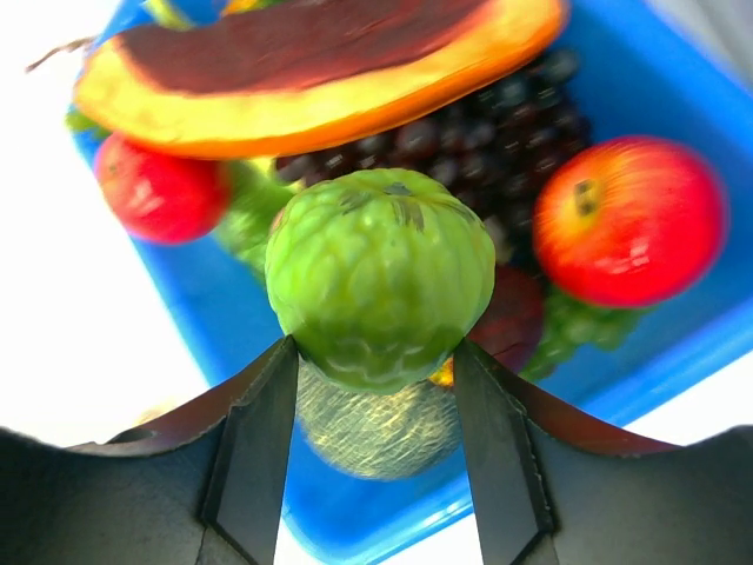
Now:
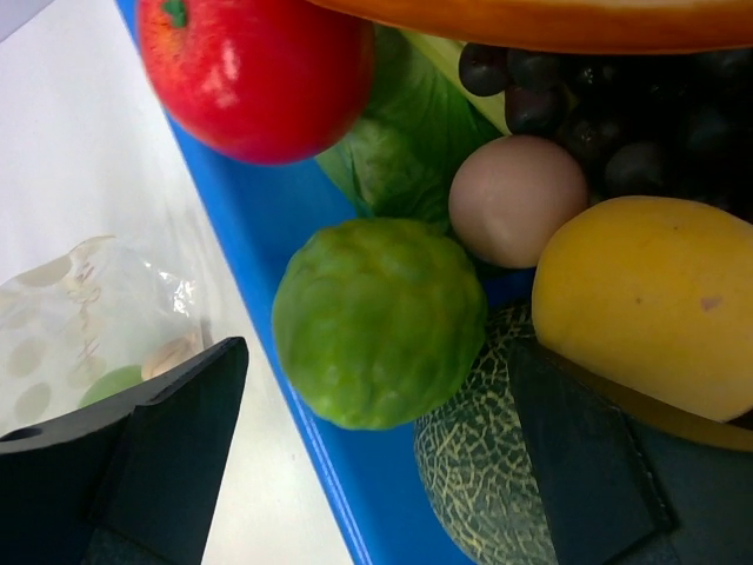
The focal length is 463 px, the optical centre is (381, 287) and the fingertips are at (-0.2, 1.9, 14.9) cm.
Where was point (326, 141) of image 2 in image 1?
[207, 224]
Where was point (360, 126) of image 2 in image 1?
[231, 214]
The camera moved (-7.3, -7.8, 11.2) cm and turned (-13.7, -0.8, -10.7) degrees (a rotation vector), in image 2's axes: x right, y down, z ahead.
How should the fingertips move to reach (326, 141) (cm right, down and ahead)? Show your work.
Match in image 1: (207, 224)
Lens distortion: small
Without the rotation = (207, 224) rotated by (13.7, 0.8, 10.7) degrees = (228, 72)
Shift in x = 228 - 326 = -98 px
Pixels from centre = 228 - 381 = -153 px
Depth = (focal length · move right - pixels from centre · move ahead) / shift = (463 · (-7.3) - (-153) · 11.2) / (-98) = (-3379.9 - (-1713.6)) / (-98) = -1666.3 / (-98) = 17.0 cm
Right of the camera = (x - centre x) · depth / focal length = (326 - 381) · 17.0 / 463 = -2.0 cm
Down from the camera = (y - centre y) · depth / focal length = (141 - 287) · 17.0 / 463 = -5.4 cm
Offset = (right, down, depth) - fingertips = (-2.0, -5.4, 17.0) - (-0.2, 1.9, 14.9) = (-1.8, -7.3, 2.1) cm
Between the fingers? no
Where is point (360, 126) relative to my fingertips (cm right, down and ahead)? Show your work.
Match in image 1: (231, 214)
Lens distortion: small
Without the rotation = (231, 214) rotated by (13.7, 0.8, 10.7) degrees = (255, 66)
Shift in x = 255 - 360 = -105 px
Pixels from centre = 255 - 381 = -126 px
Depth = (focal length · move right - pixels from centre · move ahead) / shift = (463 · (-7.3) - (-126) · 11.2) / (-105) = (-3379.9 - (-1411.2)) / (-105) = -1968.7 / (-105) = 18.7 cm
Right of the camera = (x - centre x) · depth / focal length = (360 - 381) · 18.7 / 463 = -0.8 cm
Down from the camera = (y - centre y) · depth / focal length = (126 - 287) · 18.7 / 463 = -6.5 cm
Offset = (right, down, depth) - fingertips = (-0.8, -6.5, 18.7) - (-0.2, 1.9, 14.9) = (-0.6, -8.4, 3.8) cm
Between the fingers? no
